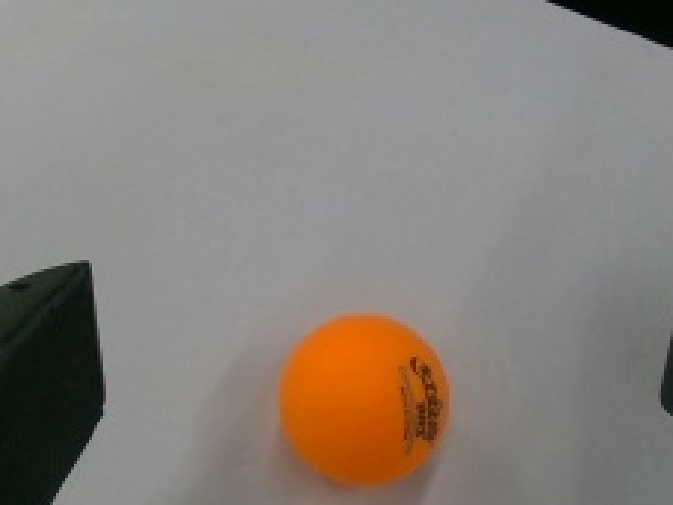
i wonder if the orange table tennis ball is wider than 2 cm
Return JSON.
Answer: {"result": true}
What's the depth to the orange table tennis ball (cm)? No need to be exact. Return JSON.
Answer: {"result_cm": 14}
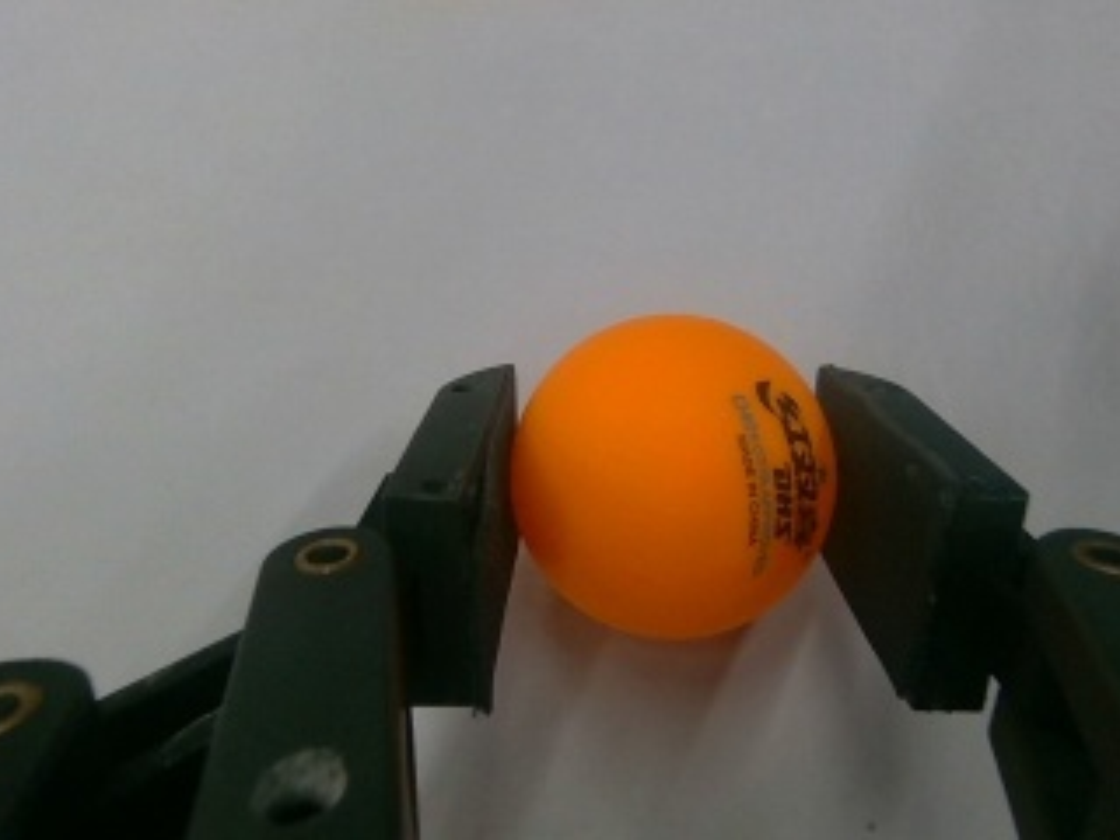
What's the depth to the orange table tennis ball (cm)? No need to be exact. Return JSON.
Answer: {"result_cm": 7}
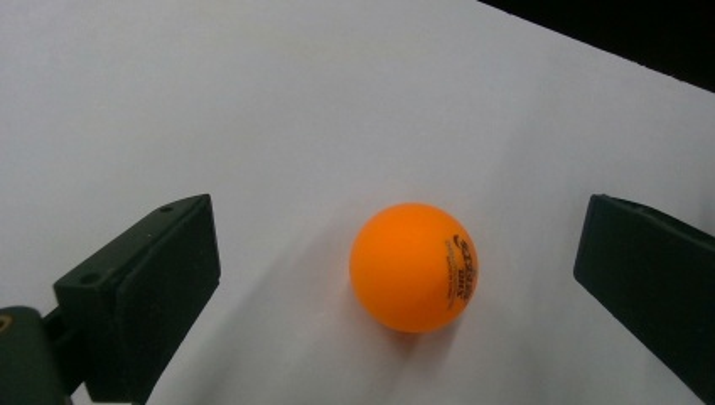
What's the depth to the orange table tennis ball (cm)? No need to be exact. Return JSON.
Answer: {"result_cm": 10}
